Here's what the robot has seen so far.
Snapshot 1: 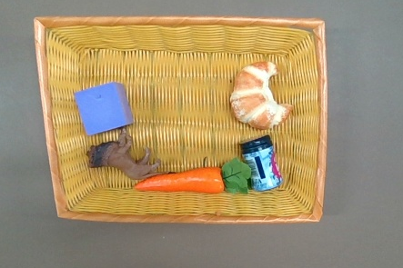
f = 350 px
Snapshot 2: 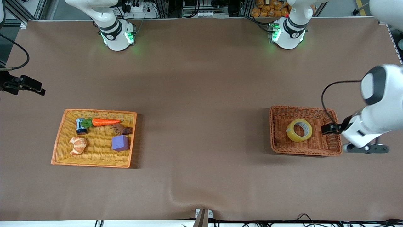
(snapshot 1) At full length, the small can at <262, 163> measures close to 7.7 centimeters.
